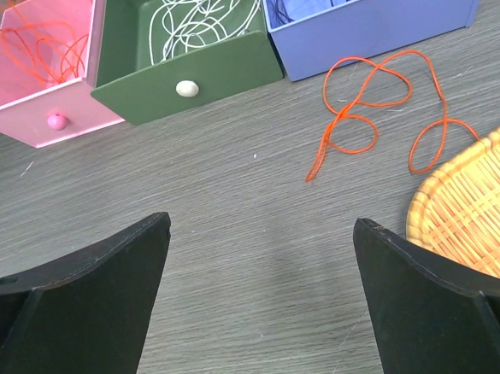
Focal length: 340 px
Measured sideways from the fingers, the position of the green box near (137, 89) is 12.4 centimetres left.
The forward distance from the fingertips along the tool axis to the green box near (137, 89) is 19.9 centimetres.
To center on the blue box near (400, 14), the arm must translate right.
The straight-line distance between the gripper tips and the round pink knob near (56, 121) is 32.7 centimetres.
Along where the gripper points, the separation between its tips and the pink box near (39, 113) is 21.1 centimetres.
Measured left/right from the fingertips, the woven plate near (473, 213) sits 14.5 centimetres right.
